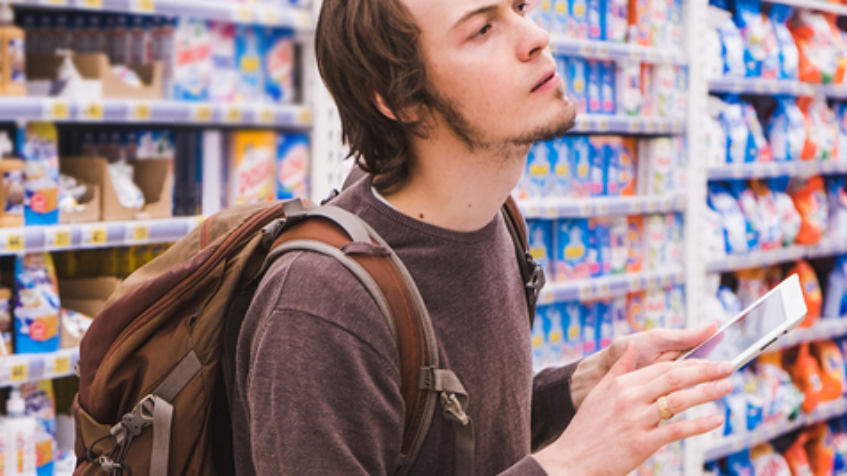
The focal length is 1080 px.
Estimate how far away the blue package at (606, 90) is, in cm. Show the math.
Opposite edges: (605, 61), (607, 113)
True size ≈ 19.4 cm
Apparent size = √((607 − 605)² + (113 − 61)²) = 52 px
Distance from the camera = focal length × true size ÷ apparent size = 1080 × 19.4 ÷ 52 = 402.9 cm
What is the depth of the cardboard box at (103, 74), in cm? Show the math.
Opposite edges: (27, 61), (162, 84)
True size ≈ 35.0 cm
Apparent size = √((162 − 27)² + (84 − 61)²) = 137 px
Distance from the camera = focal length × true size ÷ apparent size = 1080 × 35.0 ÷ 137 = 275.9 cm
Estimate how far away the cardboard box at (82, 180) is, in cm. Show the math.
Opposite edges: (81, 156), (82, 222)
True size ≈ 17.1 cm
Apparent size = √((82 − 81)² + (222 − 156)²) = 66 px
Distance from the camera = focal length × true size ÷ apparent size = 1080 × 17.1 ÷ 66 = 279.8 cm
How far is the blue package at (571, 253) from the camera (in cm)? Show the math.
Opposite edges: (571, 218), (572, 279)
True size ≈ 22.0 cm
Apparent size = √((572 − 571)² + (279 − 218)²) = 61 px
Distance from the camera = focal length × true size ÷ apparent size = 1080 × 22.0 ÷ 61 = 389.5 cm
